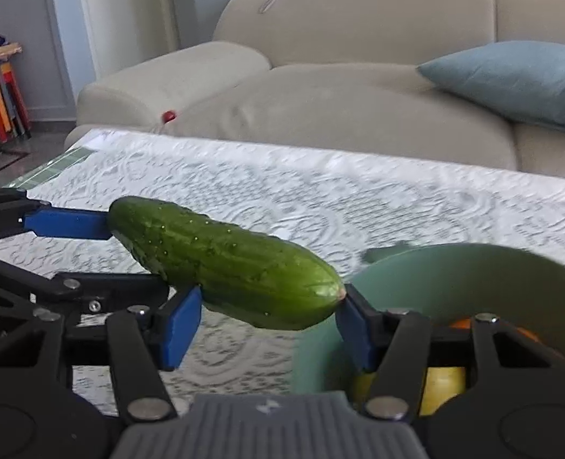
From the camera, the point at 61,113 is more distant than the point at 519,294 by 207.3 centimetres.
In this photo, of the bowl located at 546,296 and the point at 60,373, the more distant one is the bowl located at 546,296.
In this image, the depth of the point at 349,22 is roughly 116.1 centimetres.
